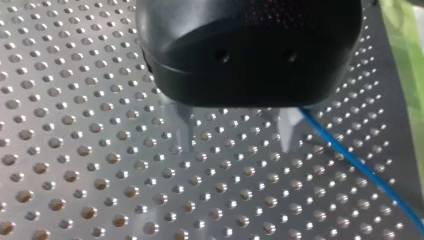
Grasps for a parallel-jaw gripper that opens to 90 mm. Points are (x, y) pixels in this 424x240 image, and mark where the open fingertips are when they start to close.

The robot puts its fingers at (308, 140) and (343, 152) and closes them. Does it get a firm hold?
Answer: No

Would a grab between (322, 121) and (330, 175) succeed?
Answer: Yes

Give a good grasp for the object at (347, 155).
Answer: [[326, 120], [332, 178]]

